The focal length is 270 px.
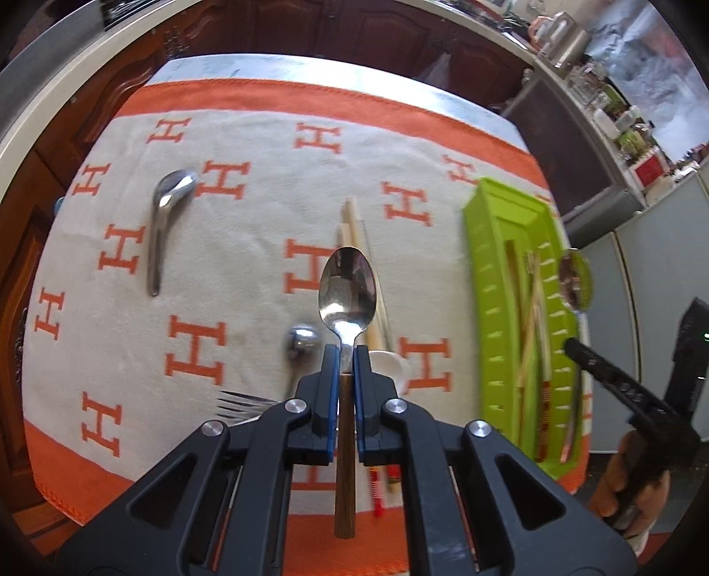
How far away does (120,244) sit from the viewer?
17.6cm

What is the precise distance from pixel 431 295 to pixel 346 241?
85 mm

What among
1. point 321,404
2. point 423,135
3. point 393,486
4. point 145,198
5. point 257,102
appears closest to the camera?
point 321,404

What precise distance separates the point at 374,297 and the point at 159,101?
0.372 meters

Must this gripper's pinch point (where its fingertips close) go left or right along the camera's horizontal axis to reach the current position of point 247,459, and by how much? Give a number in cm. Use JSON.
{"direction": "left", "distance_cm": 2.5}

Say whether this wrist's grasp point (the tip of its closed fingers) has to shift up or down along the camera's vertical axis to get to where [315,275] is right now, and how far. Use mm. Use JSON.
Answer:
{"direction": "up", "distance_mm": 37}

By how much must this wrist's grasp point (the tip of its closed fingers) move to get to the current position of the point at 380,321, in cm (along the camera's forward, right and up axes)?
(7.7, 2.6, 0.1)

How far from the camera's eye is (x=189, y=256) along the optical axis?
19.0 cm

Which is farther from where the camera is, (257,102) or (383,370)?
(257,102)

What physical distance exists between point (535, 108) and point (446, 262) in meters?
0.938

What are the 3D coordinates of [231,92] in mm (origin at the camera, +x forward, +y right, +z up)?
(263, -147, 235)

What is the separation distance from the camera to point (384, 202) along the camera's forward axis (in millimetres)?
248

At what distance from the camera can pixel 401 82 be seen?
1.172 ft

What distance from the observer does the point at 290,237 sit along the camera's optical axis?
0.704 feet

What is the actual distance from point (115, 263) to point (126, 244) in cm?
1.9

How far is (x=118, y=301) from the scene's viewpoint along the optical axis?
0.161 metres

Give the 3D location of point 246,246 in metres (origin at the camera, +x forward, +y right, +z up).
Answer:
(0.203, -0.079, 0.025)

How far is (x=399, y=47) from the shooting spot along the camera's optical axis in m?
0.683

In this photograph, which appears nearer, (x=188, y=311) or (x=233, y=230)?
(x=188, y=311)

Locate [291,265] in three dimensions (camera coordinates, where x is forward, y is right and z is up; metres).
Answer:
(0.207, -0.043, 0.010)

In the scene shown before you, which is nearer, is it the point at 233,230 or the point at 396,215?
the point at 233,230

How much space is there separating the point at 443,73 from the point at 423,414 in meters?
1.082

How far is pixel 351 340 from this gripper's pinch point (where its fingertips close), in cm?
0.5

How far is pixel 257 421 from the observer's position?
2.76 inches

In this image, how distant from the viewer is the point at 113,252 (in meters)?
0.172

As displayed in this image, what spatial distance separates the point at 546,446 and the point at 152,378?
0.371m

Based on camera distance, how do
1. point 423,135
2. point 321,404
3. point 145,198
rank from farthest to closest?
point 423,135 > point 145,198 > point 321,404
